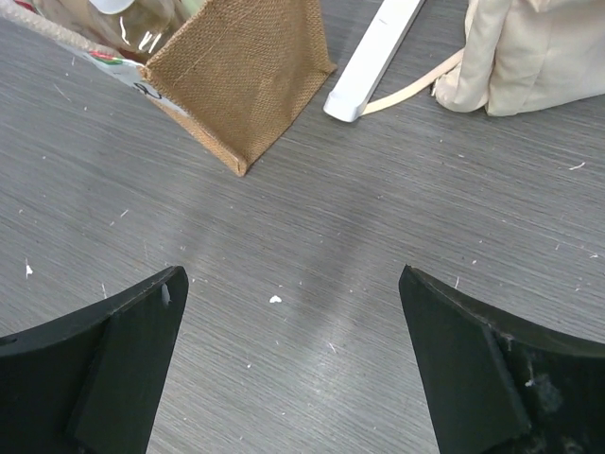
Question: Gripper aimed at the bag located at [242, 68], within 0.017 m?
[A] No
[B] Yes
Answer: A

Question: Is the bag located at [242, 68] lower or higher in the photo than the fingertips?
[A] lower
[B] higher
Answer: B

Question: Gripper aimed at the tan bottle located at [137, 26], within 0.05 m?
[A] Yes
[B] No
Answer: B

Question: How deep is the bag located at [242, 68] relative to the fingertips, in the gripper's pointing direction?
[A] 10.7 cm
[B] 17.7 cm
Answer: B

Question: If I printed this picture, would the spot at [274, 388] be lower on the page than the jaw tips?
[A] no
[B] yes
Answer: B

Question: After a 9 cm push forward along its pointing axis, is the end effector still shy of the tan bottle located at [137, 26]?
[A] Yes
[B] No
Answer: A

